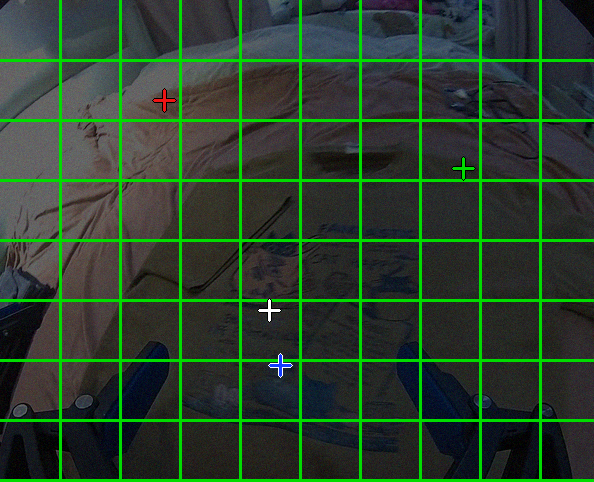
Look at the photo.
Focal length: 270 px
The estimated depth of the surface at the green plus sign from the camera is 39.7cm.
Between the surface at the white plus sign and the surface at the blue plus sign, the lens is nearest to the surface at the blue plus sign.
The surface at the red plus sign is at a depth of 77.1cm.
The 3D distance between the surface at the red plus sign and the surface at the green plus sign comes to 88.0cm.
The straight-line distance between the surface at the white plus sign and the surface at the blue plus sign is 6.8cm.
